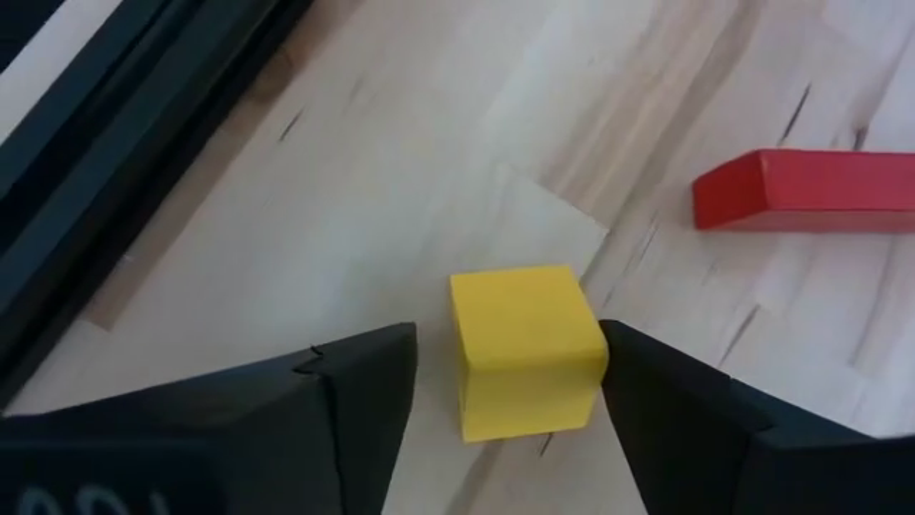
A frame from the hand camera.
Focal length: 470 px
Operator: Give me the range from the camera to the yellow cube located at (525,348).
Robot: 9.1 cm
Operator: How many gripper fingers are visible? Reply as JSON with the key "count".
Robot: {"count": 2}
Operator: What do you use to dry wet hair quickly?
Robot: A hair dryer
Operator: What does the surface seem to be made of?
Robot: Light-coloured wood
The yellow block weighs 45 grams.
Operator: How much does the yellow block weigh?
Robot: The yellow block weighs 45 grams.
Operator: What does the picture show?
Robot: A yellow block sits between two black gripper fingers on a pale wooden surface, with a red block to the right.
